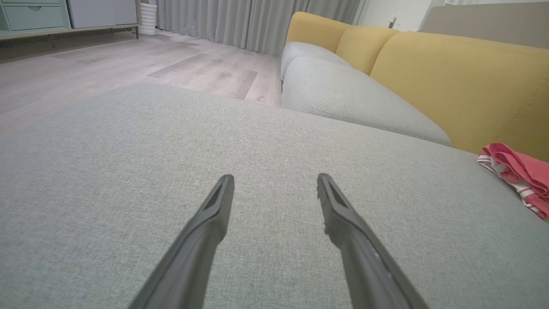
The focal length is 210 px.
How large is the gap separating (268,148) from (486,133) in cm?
78.8

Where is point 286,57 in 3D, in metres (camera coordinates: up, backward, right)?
(0.959, -1.880, 0.111)

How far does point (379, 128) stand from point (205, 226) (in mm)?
714

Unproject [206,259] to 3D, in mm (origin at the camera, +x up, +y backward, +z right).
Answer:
(-32, -70, -23)

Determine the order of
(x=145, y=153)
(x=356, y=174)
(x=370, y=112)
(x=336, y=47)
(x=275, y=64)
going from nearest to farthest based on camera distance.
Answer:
(x=145, y=153) < (x=356, y=174) < (x=370, y=112) < (x=336, y=47) < (x=275, y=64)

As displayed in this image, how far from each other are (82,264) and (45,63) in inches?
78.22

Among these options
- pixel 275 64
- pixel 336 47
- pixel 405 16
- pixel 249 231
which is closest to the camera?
pixel 249 231

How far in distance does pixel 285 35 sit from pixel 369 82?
9.171ft

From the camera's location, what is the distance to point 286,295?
16.0 cm

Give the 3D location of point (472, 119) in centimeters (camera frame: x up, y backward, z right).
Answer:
(15.6, -70.0, 68.8)

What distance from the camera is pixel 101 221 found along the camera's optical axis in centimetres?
17.1

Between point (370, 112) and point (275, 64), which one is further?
point (275, 64)

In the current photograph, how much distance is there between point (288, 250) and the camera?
7.32 inches

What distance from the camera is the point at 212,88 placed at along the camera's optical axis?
157.8cm

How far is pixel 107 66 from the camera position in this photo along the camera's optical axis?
4.929ft

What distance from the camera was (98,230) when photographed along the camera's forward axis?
0.165m

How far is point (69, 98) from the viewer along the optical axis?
102.4 centimetres

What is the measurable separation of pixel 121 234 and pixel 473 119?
39.06 inches

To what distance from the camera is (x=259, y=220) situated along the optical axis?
0.202 metres

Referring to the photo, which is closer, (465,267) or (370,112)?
(465,267)

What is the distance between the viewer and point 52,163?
0.679 ft

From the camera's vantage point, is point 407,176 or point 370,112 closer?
point 407,176

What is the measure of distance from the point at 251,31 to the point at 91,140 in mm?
3737
